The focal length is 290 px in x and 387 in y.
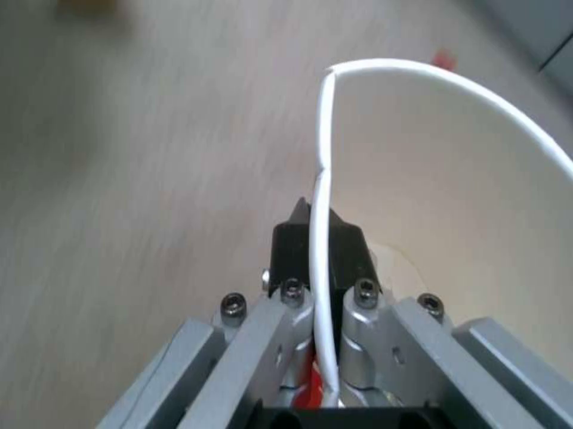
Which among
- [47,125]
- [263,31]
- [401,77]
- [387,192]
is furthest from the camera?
[263,31]

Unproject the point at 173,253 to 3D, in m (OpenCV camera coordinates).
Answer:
(-0.097, 0.025, 0.244)

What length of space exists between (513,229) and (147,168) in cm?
28.6

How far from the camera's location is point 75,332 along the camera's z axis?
0.195 metres

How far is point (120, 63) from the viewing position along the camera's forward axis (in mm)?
310

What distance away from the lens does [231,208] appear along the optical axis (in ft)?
0.939

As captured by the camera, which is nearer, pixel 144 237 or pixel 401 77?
pixel 401 77

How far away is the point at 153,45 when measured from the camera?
0.343m

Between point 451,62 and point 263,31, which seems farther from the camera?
point 451,62

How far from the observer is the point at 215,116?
332 millimetres

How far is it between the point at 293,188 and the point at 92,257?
0.650ft

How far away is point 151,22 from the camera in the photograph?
0.358 m

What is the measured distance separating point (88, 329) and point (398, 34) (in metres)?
0.729

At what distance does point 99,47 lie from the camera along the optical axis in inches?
12.10

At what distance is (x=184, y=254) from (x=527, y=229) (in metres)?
0.243

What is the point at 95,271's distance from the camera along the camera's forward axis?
21.5 centimetres

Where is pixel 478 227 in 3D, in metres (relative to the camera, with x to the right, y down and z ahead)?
(0.123, 0.007, 0.184)

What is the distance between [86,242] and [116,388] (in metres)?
0.088

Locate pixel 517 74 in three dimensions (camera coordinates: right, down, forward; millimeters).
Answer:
(729, -331, 907)

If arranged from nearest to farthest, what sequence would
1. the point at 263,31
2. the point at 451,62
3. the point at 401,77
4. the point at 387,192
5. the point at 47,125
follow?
the point at 401,77, the point at 387,192, the point at 47,125, the point at 263,31, the point at 451,62

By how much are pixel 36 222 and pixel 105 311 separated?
75mm

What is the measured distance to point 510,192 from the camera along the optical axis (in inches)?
6.62

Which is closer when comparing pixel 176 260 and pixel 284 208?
pixel 176 260
